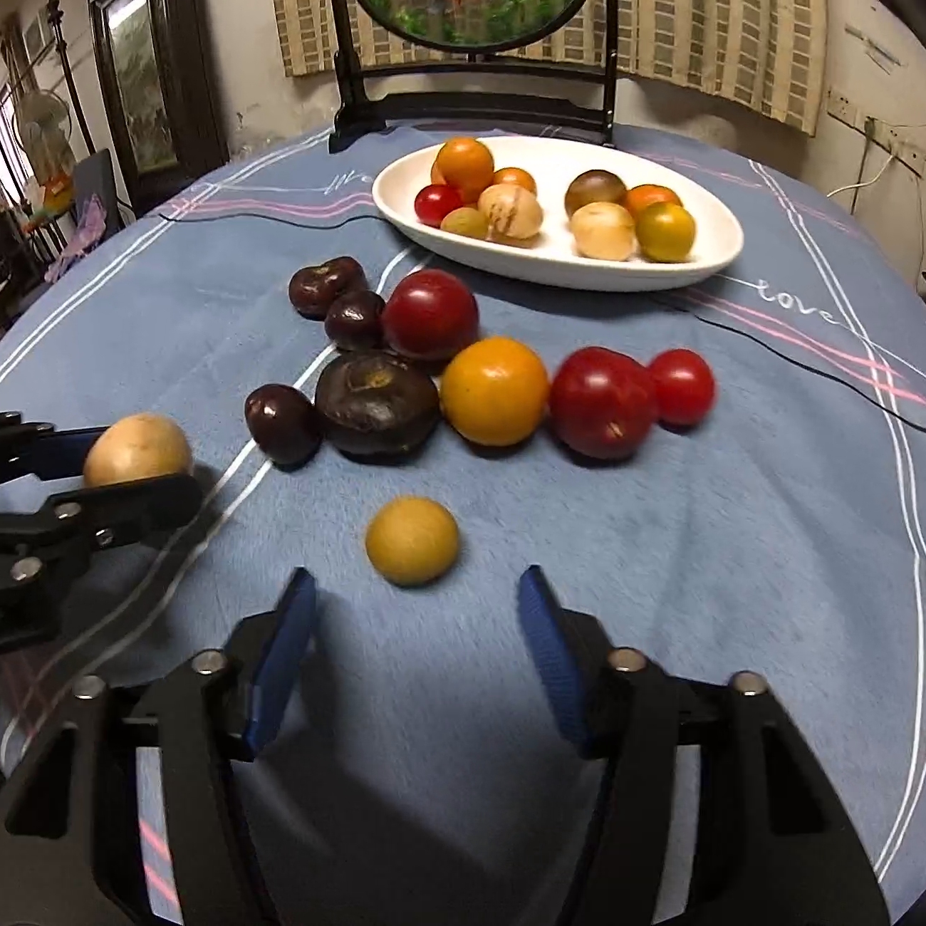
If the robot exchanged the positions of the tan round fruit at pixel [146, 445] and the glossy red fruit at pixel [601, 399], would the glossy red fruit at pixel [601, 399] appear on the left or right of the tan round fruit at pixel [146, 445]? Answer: Left.
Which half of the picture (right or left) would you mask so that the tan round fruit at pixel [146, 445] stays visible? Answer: Right.
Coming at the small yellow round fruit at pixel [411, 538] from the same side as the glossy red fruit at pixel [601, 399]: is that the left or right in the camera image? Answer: Right.
